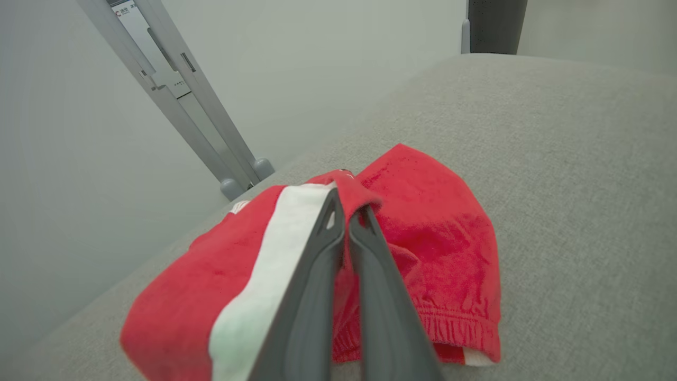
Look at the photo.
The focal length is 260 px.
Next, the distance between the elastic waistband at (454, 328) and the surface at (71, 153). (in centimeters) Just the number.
58.5
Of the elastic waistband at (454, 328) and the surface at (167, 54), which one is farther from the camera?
surface at (167, 54)
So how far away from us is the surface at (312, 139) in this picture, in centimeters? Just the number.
68.5
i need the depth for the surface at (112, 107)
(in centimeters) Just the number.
41.8
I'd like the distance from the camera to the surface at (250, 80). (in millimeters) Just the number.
531
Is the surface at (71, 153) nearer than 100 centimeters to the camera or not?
yep
